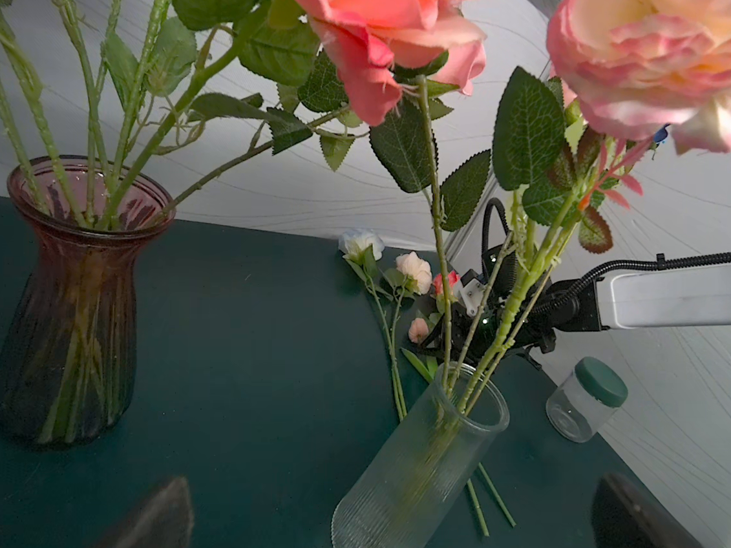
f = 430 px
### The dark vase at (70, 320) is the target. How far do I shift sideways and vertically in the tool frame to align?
239 mm left, 97 mm down

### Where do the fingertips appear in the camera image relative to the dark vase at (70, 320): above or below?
below

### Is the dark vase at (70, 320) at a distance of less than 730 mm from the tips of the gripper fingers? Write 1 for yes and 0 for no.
1

